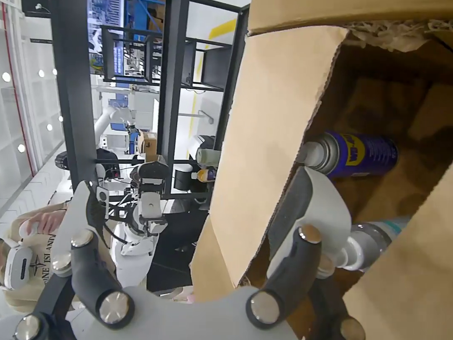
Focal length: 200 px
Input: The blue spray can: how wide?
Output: To grasp the blue spray can, the gripper must open about 42 mm.
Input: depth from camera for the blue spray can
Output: The blue spray can lies at roughly 187 mm from the camera.
